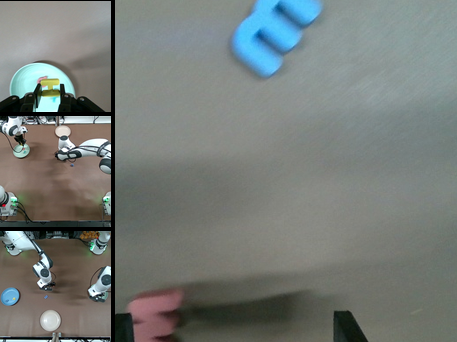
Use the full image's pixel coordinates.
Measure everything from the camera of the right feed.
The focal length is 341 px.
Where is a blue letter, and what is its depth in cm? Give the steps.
Location: (275, 28)
Edge pixels: (253, 9), (298, 43)
Size in pixels = √((298 - 253)² + (43 - 9)²) = 56 px
Actual size ≈ 2.4 cm
Depth = focal length · actual size / size in pixels = 341 · 2.4 / 56 = 14.6 cm
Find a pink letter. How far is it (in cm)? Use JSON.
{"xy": [156, 320], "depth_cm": 17.0}
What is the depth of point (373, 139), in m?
0.161
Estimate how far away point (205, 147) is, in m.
0.161
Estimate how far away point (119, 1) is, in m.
0.148
